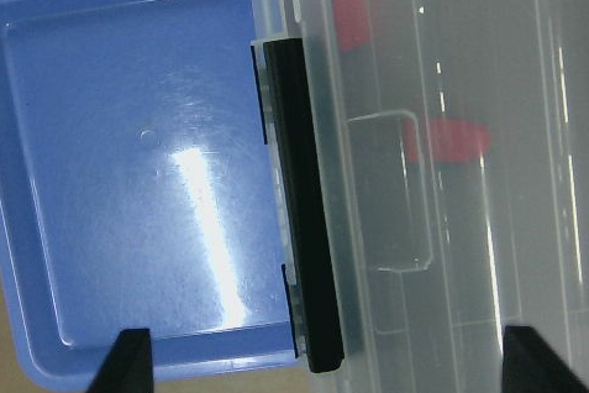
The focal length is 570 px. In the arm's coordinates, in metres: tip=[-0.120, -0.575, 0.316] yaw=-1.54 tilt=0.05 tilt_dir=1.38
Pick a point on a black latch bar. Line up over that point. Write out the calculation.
Black latch bar: at (301, 211)
Where the gripper would land: (322, 210)
Error right in the image ≈ -0.011 m
Error up in the image ≈ -0.001 m
Image right, in the arm's axes = (cos(yaw), sin(yaw)) = (cos(-1.54), sin(-1.54)) = (0.031, -1.000)
Image up, in the arm's axes = (-sin(yaw), cos(yaw)) = (1.000, 0.031)
Move = error right * image right + error up * image up = -0.011 * (0.031, -1.000) + (-0.001) * (1.000, 0.031) = (-0.001, 0.011) m
New position = tip + move = (-0.120, -0.575) + (-0.001, 0.011) = (-0.121, -0.564) m
Length of the move = sqrt((-0.001)^2 + 0.011^2) = 0.011 m
Lined up before moving (within 0.02 m)? 0.011 < 0.02, so yes
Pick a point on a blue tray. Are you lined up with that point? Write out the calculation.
Blue tray: at (122, 199)
Where the gripper would land: (322, 210)
Error right in the image ≈ -0.165 m
Error up in the image ≈ -0.032 m
Image right, in the arm's axes = (cos(yaw), sin(yaw)) = (cos(-1.54), sin(-1.54)) = (0.031, -1.000)
Image up, in the arm's axes = (-sin(yaw), cos(yaw)) = (1.000, 0.031)
Move = error right * image right + error up * image up = -0.165 * (0.031, -1.000) + (-0.032) * (1.000, 0.031) = (-0.037, 0.164) m
New position = tip + move = (-0.120, -0.575) + (-0.037, 0.164) = (-0.157, -0.411) m
Length of the move = sqrt((-0.037)^2 + 0.164^2) = 0.168 m
Lined up (within 0.02 m)? 0.168 >= 0.02, so no
